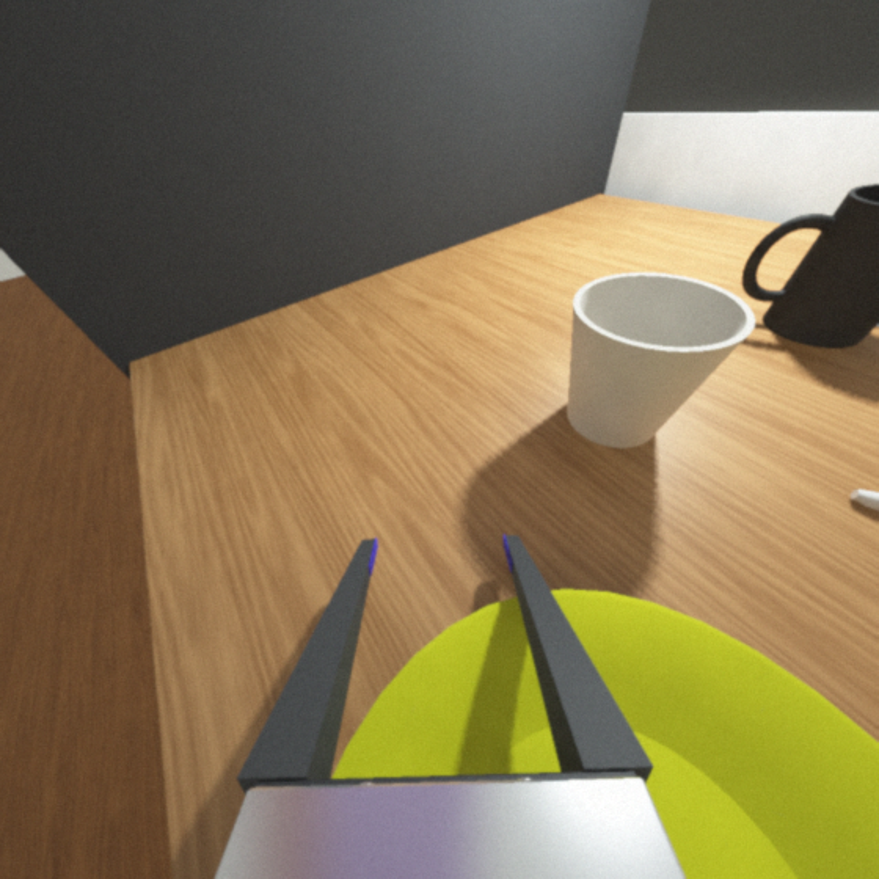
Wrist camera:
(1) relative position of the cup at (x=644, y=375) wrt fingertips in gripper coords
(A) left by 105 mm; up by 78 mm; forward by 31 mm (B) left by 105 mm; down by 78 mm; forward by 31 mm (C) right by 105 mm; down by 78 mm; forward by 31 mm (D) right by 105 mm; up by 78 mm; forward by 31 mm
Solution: (D) right by 105 mm; up by 78 mm; forward by 31 mm
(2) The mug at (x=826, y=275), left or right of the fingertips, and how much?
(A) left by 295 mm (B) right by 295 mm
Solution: (B) right by 295 mm
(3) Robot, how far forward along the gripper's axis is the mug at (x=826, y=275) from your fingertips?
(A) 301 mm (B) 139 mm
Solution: (B) 139 mm
